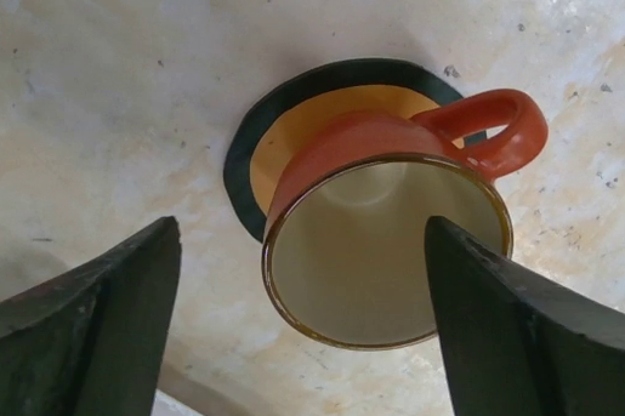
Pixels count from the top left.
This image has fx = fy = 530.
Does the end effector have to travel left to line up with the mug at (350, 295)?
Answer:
No
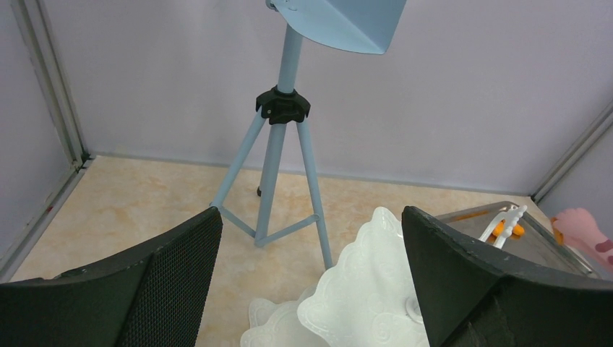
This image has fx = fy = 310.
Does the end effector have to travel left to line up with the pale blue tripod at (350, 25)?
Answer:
No
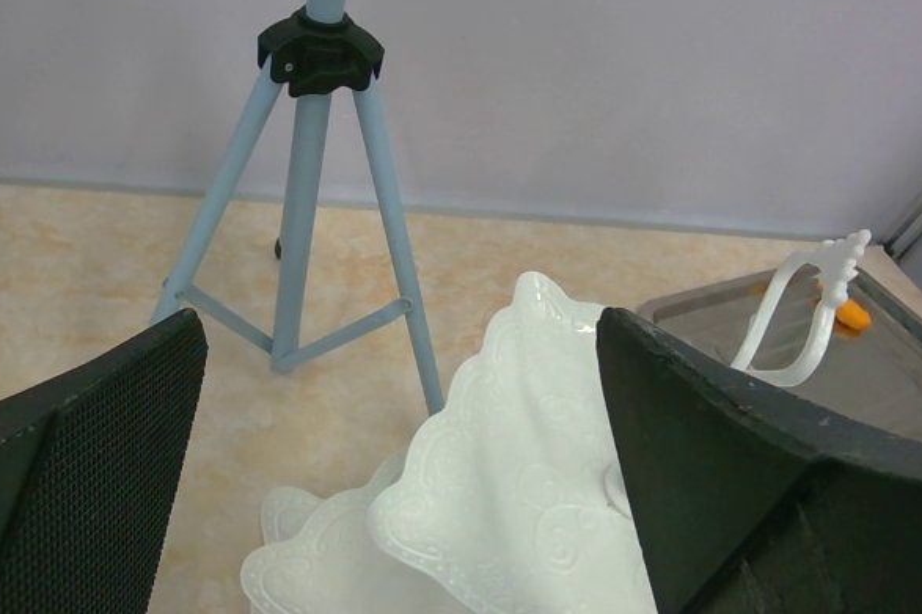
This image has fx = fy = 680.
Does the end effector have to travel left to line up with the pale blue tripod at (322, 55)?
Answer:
Yes
